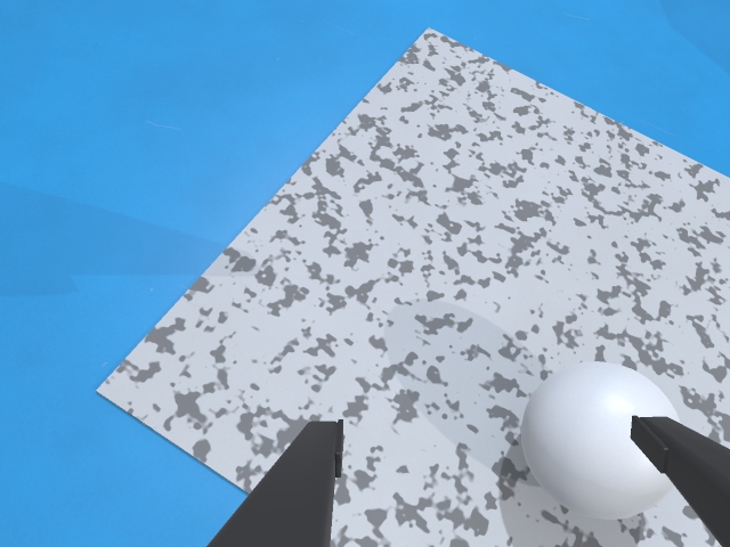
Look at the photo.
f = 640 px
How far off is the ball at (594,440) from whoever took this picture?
Around 160 mm.
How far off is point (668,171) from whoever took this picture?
Around 271 mm.
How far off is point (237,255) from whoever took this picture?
Around 218 mm.
